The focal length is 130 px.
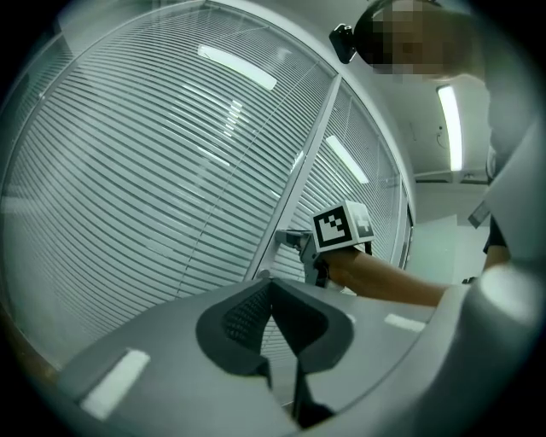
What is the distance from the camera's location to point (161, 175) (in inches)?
9.20

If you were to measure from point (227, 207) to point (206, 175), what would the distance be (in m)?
0.094

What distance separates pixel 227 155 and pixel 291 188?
0.197 m

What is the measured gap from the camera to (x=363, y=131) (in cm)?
64.5

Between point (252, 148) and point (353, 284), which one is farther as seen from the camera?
point (252, 148)

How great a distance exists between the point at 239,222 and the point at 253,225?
0.040 meters

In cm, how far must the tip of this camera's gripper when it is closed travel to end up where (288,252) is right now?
28.4

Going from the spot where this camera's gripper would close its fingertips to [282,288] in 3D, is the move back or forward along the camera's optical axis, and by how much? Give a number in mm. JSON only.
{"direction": "back", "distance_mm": 23}

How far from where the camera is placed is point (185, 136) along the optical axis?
251 mm

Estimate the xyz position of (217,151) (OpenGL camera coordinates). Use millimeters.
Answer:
(-138, 168, -291)

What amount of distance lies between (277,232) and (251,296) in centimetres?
24.9

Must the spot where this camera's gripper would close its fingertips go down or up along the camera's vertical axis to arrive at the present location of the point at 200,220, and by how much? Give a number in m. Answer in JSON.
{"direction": "up", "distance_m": 0.046}

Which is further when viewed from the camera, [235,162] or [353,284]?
[235,162]

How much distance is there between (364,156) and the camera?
2.027 ft

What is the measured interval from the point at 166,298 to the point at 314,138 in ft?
2.129

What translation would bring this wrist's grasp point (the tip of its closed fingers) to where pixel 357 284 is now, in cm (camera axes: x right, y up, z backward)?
(11.7, -4.6, -4.8)

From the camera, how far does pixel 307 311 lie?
6.4 centimetres

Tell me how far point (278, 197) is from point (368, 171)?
648 millimetres

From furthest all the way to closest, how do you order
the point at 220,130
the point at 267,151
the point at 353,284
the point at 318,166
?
the point at 318,166 > the point at 267,151 > the point at 220,130 > the point at 353,284

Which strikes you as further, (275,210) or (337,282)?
(275,210)

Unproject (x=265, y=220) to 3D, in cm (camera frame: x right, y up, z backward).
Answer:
(-1.9, -0.8, -35.3)

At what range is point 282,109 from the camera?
14.67 inches

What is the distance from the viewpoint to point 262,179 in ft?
1.146

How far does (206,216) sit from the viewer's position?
286mm

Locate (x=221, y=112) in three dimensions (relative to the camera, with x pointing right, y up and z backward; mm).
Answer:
(-142, 294, -285)

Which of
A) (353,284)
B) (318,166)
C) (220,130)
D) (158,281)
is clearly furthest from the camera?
(318,166)

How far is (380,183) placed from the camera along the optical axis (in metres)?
0.718
